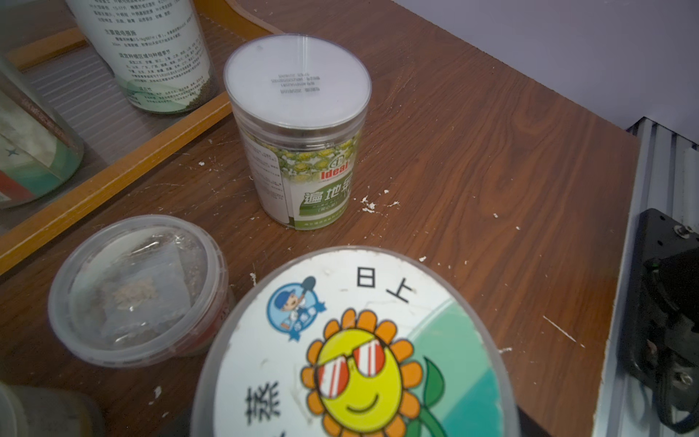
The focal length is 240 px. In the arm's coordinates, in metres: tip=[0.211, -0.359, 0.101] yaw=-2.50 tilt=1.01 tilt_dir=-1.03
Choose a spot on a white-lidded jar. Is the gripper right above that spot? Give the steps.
White-lidded jar: pixel (297, 82)
Going straight down, the gripper lands at: (331, 382)
Offset right in the picture ≈ -0.034 m
Offset up in the picture ≈ 0.140 m
Picture right, in the arm's axes = (cos(yaw), sin(yaw)) = (cos(-2.50), sin(-2.50)) = (-0.801, -0.598)
Picture up, in the arm's axes = (-sin(yaw), cos(yaw)) = (0.598, -0.801)
Move = offset right * picture right + offset up * picture up = -0.034 * (-0.801, -0.598) + 0.140 * (0.598, -0.801) = (0.111, -0.092) m
Goal = tip + move = (0.211, -0.359) + (0.111, -0.092) = (0.322, -0.451) m
Distance to move = sqrt(0.111^2 + (-0.092)^2) = 0.144 m
Lined up (within 0.02 m)? 0.144 >= 0.02, so no
